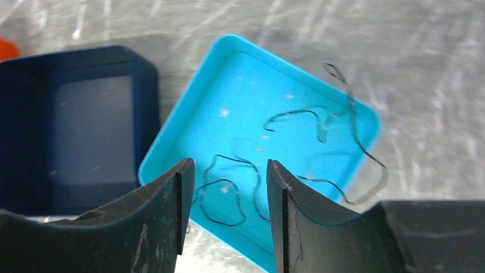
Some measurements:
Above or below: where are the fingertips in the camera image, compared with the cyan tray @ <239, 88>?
below
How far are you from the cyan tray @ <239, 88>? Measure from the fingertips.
0.191m
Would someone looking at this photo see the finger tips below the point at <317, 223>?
no
